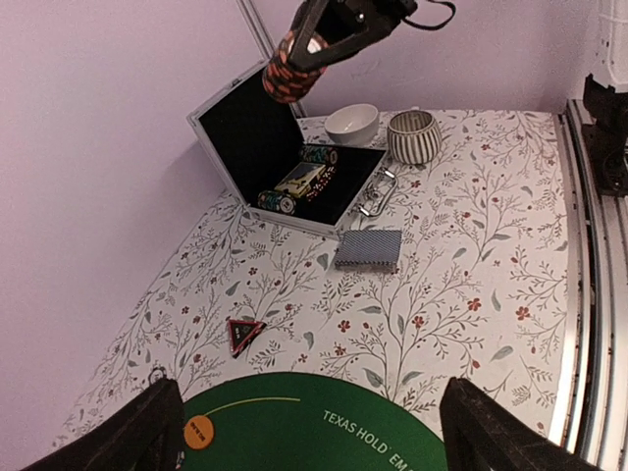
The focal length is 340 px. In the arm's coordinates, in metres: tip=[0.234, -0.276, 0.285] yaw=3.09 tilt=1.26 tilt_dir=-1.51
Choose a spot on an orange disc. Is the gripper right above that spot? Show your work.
Orange disc: pixel (199, 434)
Going straight down, the gripper lands at: (403, 465)
Offset right in the image ≈ -0.257 m
Offset up in the image ≈ 0.047 m
Image right, in the arm's axes = (cos(yaw), sin(yaw)) = (cos(3.09), sin(3.09)) = (-0.999, 0.052)
Image up, in the arm's axes = (-sin(yaw), cos(yaw)) = (-0.052, -0.999)
Move = offset right · image right + offset up · image up = -0.257 · (-0.999, 0.052) + 0.047 · (-0.052, -0.999) = (0.254, -0.060) m
Goal = tip + move = (0.234, -0.276) + (0.254, -0.060) = (0.488, -0.336) m
Length of the move = √(0.254² + (-0.060)²) = 0.261 m
Lined up (within 0.02 m)? 0.261 ≥ 0.02, so no
